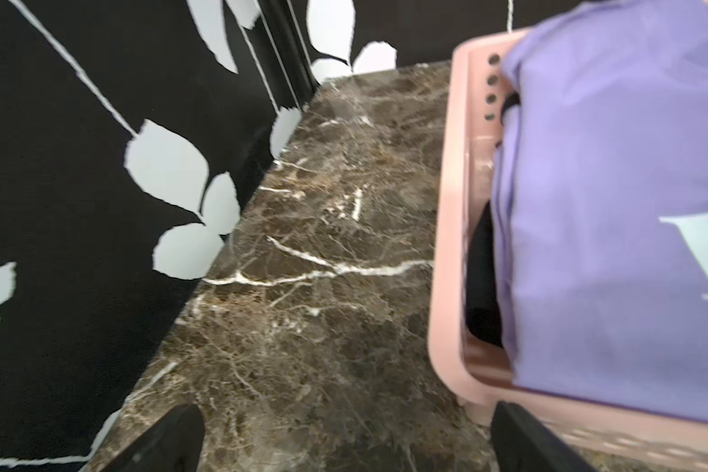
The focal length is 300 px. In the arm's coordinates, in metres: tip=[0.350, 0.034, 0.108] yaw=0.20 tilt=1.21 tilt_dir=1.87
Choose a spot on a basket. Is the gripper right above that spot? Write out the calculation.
Basket: at (620, 435)
Spot straight below the gripper: (391, 464)
Error right in the picture ≈ 0.078 m
Error up in the picture ≈ -0.006 m (measured parallel to the ground, though from here the point appears above the landing spot)
Picture right, in the arm's axes = (cos(yaw), sin(yaw)) = (cos(0.20), sin(0.20)) = (0.980, 0.199)
Picture up, in the arm's axes = (-sin(yaw), cos(yaw)) = (-0.199, 0.980)
Move = error right × picture right + error up × picture up = 0.078 × (0.980, 0.199) + (-0.006) × (-0.199, 0.980) = (0.078, 0.010) m
Target = tip + move = (0.350, 0.034) + (0.078, 0.010) = (0.428, 0.044) m
Distance to move = √(0.078² + 0.010²) = 0.079 m
Lined up (within 0.02 m)? 0.079 ≥ 0.02, so no
